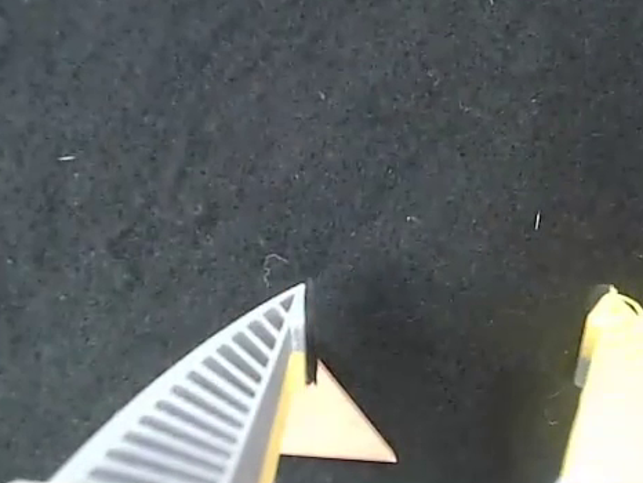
Q: Distance, the small tan triangle located at (x=334, y=422) to the point at (x=587, y=287) in cm? A rough figure will do.
A: About 7cm
Q: Please tell me the depth of the point at (x=305, y=156) as seen from the camera. Measure in cm. A rough figure will do.
A: About 15cm
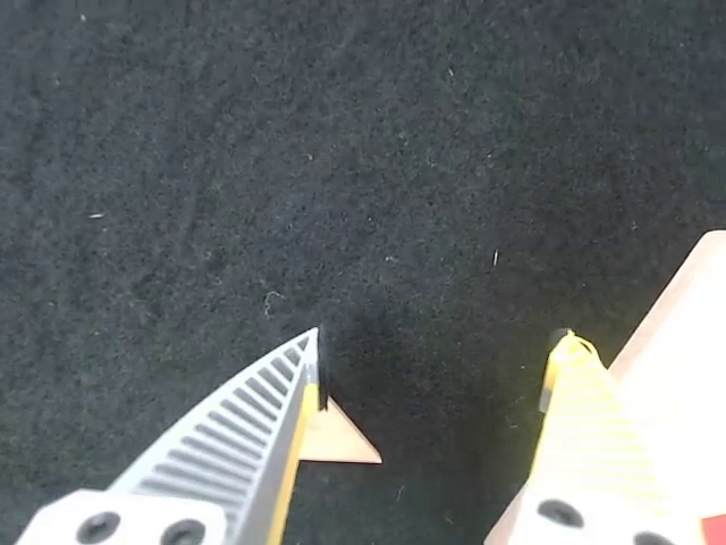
Q: Distance, the point at (x=329, y=366) to the small tan triangle located at (x=337, y=438) in cm? A rough figure will do.
A: About 2cm
Q: Please tell me the depth of the small tan triangle located at (x=337, y=438) as seen from the camera. Measure in cm. A rough figure will do.
A: About 15cm
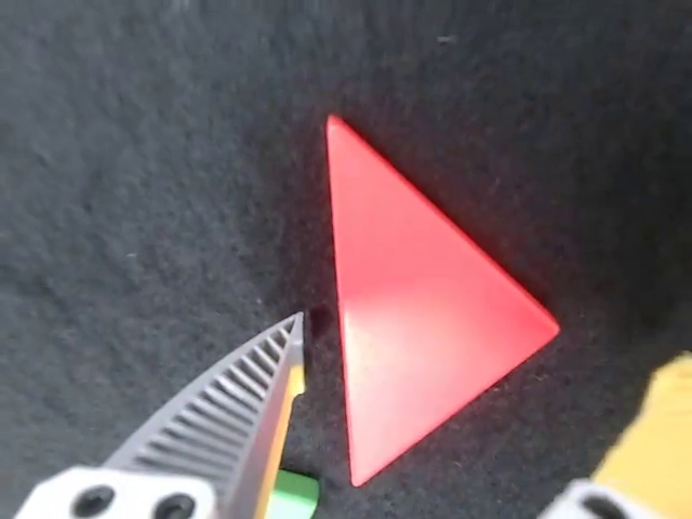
Q: Distance, the red triangle located at (x=422, y=314) to the point at (x=146, y=466) in cm? A rough figure will do.
A: About 6cm
Q: Please tell me the depth of the red triangle located at (x=422, y=314) as seen from the camera. Measure in cm. A rough figure will do.
A: About 11cm
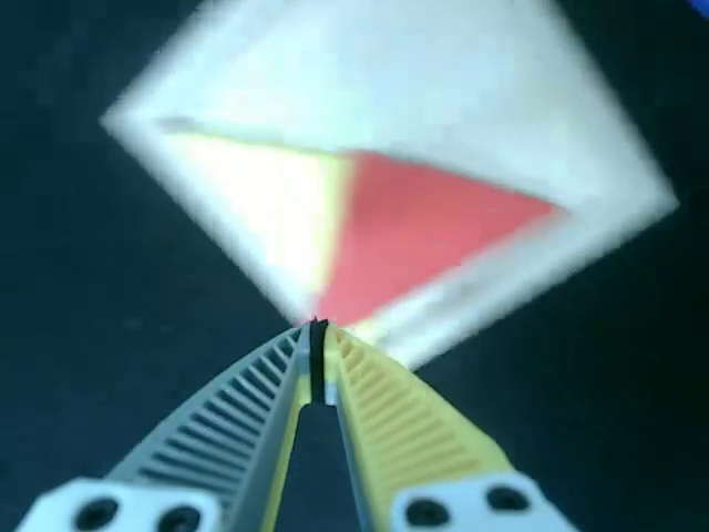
Q: Distance, the red triangle located at (x=421, y=227) to the yellow triangle located at (x=260, y=200) in cm? A rough figure will do.
A: About 5cm
Q: Please tell me the depth of the yellow triangle located at (x=260, y=200) as seen from the camera. Measure in cm. A rough figure will do.
A: About 17cm
